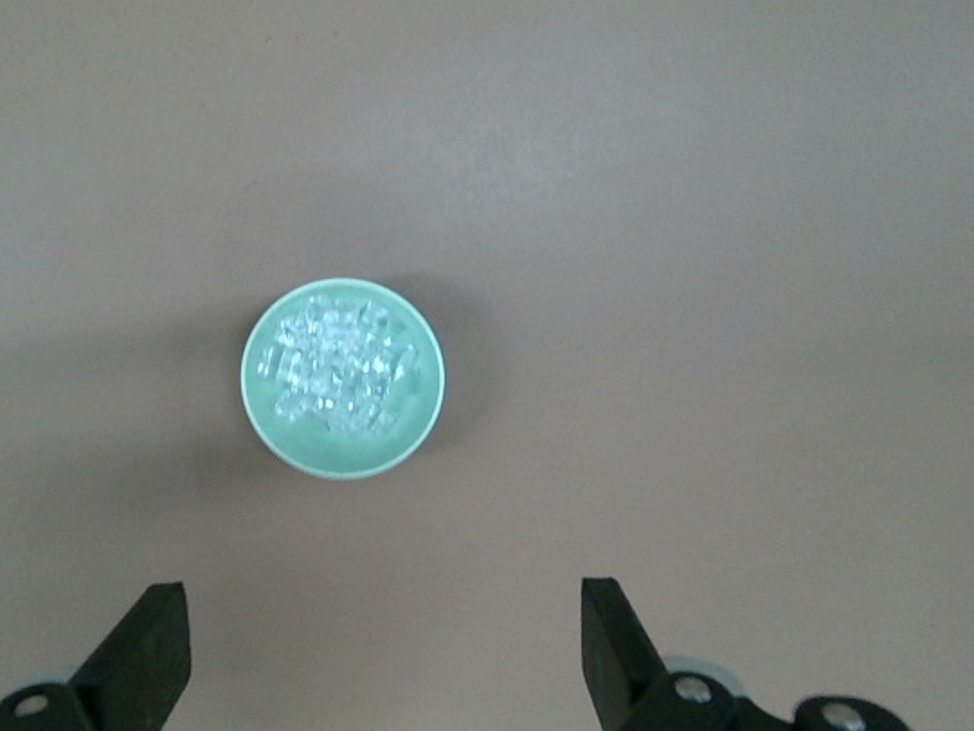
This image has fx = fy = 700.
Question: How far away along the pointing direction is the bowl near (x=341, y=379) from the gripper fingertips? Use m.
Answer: 0.330

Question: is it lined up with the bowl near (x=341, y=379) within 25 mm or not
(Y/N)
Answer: N

